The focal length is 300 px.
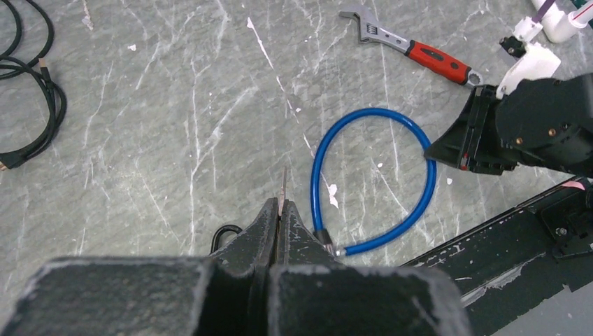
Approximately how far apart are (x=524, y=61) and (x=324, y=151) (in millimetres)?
246

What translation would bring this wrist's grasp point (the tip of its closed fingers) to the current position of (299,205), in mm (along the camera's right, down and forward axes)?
(11, 30, 255)

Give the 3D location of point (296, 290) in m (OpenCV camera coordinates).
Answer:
(0.000, 0.013, 0.032)

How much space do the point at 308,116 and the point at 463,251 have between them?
0.939 feet

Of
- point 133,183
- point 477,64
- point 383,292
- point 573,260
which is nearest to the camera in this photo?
point 383,292

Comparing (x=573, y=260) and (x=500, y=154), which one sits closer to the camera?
(x=500, y=154)

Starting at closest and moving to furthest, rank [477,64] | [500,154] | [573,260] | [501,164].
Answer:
[500,154], [501,164], [573,260], [477,64]

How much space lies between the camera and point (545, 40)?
53.8 cm

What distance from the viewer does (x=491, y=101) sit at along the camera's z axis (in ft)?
1.054

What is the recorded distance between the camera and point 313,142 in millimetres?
430

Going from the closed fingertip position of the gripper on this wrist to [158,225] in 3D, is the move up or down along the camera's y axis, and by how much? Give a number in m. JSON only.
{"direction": "down", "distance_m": 0.052}

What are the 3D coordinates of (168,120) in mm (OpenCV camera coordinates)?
(-175, -68, 414)

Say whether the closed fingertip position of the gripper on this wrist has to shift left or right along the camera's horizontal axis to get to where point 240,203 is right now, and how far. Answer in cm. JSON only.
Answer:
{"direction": "left", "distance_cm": 6.6}

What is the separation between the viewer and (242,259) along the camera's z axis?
0.252 ft

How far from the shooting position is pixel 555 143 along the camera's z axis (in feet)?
0.716

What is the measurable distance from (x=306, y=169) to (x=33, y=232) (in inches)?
13.51

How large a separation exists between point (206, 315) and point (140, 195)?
0.396 metres

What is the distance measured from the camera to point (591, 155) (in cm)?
23.4

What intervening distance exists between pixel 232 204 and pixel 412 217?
0.243 metres

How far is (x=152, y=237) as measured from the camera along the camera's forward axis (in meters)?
0.372

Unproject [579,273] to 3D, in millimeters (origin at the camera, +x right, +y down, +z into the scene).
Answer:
(397, 145, 419)

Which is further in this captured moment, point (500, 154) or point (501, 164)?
point (501, 164)

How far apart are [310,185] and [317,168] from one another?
0.081 feet

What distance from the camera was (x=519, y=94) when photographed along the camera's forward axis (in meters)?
0.244

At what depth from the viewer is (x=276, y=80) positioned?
45.1cm

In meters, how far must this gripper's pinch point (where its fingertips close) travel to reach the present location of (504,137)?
0.208

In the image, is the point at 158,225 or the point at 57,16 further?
the point at 57,16
